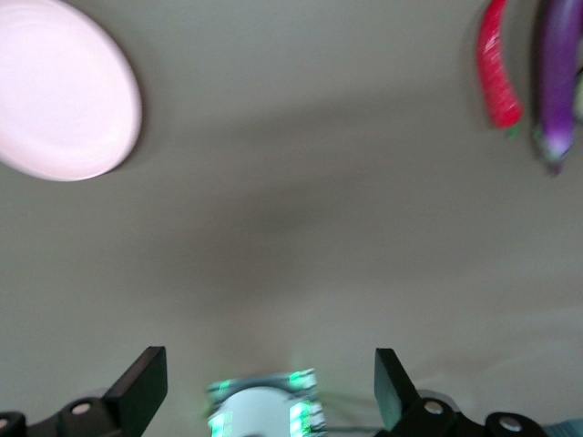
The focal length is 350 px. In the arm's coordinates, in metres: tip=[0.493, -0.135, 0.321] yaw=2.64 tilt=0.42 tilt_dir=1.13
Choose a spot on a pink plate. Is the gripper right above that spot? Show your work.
Pink plate: at (71, 106)
Going straight down, the gripper lands at: (277, 147)
Offset right in the picture ≈ -0.243 m
Offset up in the picture ≈ 0.057 m
Picture right, in the arm's axes = (cos(yaw), sin(yaw)) = (cos(2.64), sin(2.64)) = (-0.877, 0.481)
Picture up, in the arm's axes = (-sin(yaw), cos(yaw)) = (-0.481, -0.877)
Move = offset right × picture right + offset up × picture up = -0.243 × (-0.877, 0.481) + 0.057 × (-0.481, -0.877) = (0.186, -0.167) m
Target = tip + move = (0.493, -0.135) + (0.186, -0.167) = (0.679, -0.302) m
Distance to move = √(0.186² + (-0.167)²) = 0.250 m
Lined up (within 0.02 m)? 0.250 ≥ 0.02, so no
